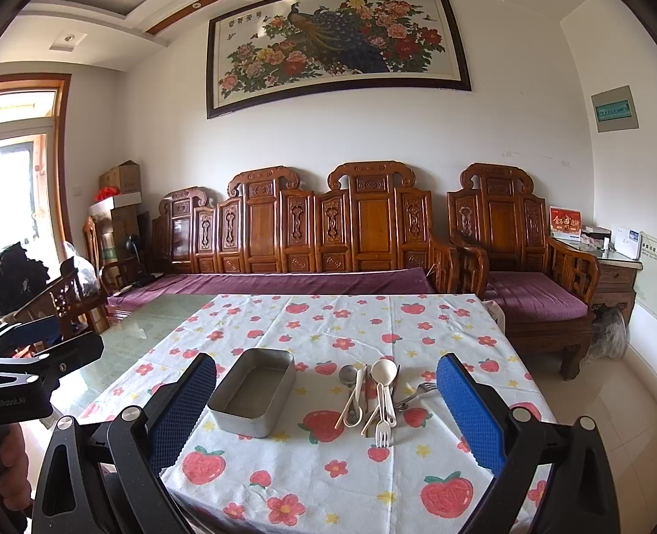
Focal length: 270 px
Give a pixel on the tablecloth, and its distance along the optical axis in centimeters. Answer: (328, 490), 29.2 centimetres
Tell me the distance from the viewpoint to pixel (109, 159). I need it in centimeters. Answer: Roughly 192.6 centimetres.
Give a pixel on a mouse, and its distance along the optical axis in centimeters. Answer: Mouse not found.
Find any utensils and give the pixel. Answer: (384, 407)
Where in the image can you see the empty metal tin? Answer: (253, 399)
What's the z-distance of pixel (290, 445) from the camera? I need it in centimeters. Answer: Roughly 37.9 centimetres.
